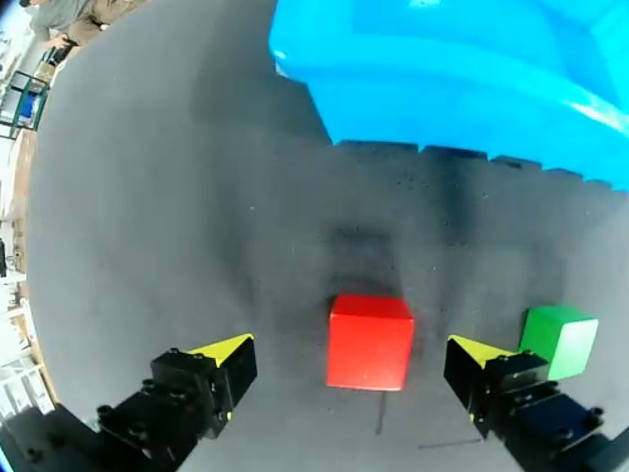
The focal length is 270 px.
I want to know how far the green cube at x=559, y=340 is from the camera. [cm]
6.8
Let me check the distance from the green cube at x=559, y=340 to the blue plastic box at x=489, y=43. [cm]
15.6
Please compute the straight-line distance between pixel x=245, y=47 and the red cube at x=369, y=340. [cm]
16.2
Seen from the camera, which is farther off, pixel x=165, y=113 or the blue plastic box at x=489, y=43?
pixel x=165, y=113
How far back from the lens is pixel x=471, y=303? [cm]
10.2
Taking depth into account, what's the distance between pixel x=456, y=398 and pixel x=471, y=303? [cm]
5.4
